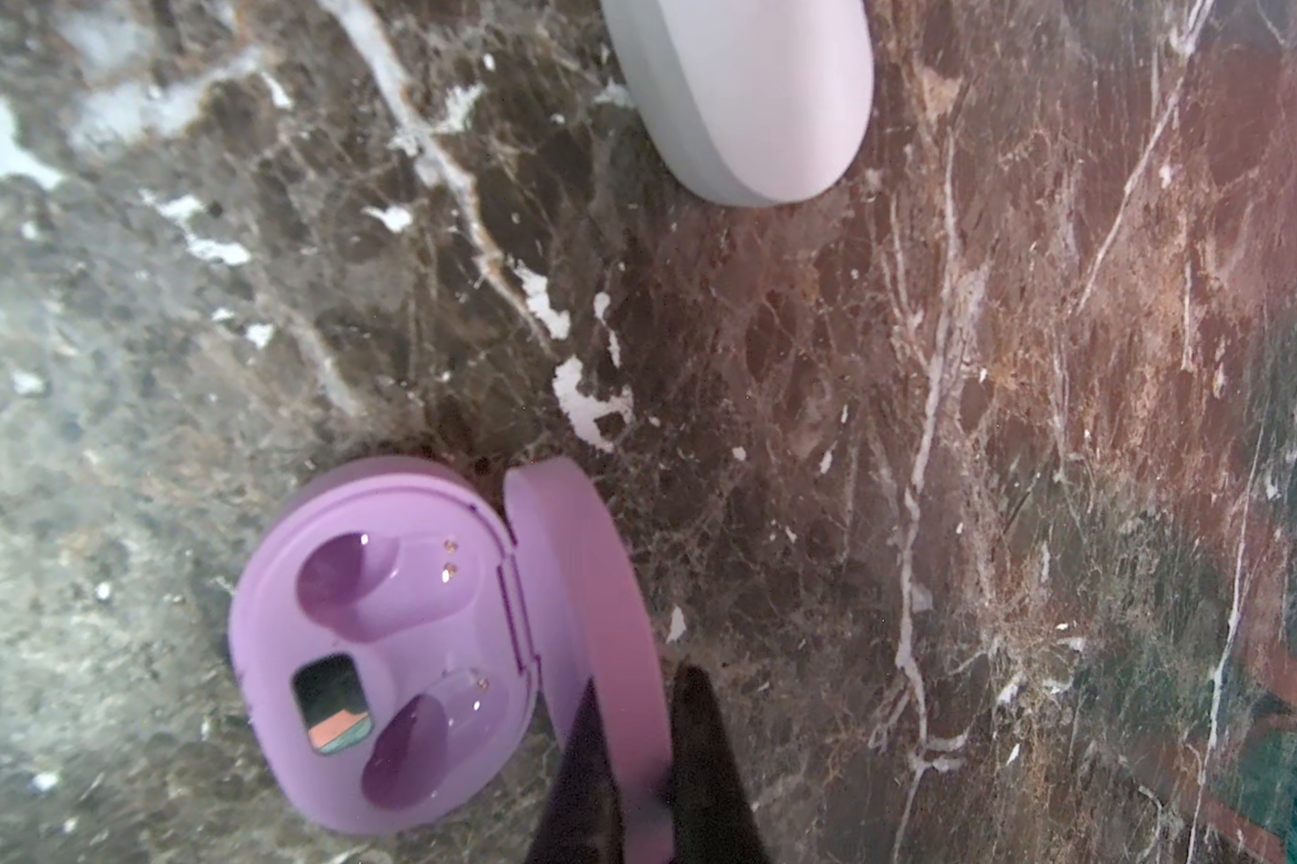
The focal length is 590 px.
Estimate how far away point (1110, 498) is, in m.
0.233
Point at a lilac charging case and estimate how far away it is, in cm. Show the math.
Location: (455, 612)
Edge pixels: (450, 809), (452, 472)
Apparent span = √((452 - 450)² + (809 - 472)²) = 337 px
Actual span ≈ 5.6 cm
Distance from the camera = focal length × actual span / apparent span = 590 × 5.6 / 337 = 9.8 cm
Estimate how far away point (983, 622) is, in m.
0.204
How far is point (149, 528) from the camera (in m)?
0.091
